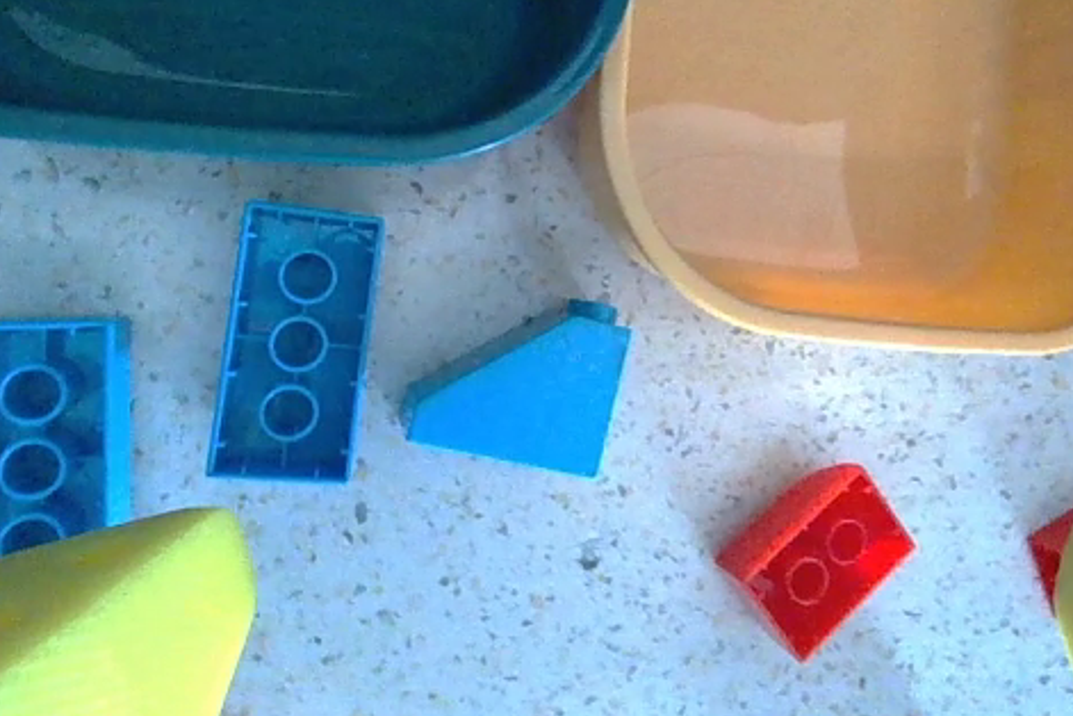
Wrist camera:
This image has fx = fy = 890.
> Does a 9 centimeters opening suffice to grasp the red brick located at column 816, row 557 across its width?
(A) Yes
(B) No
(A)
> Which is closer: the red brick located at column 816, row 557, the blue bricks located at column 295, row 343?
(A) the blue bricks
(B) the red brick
(A)
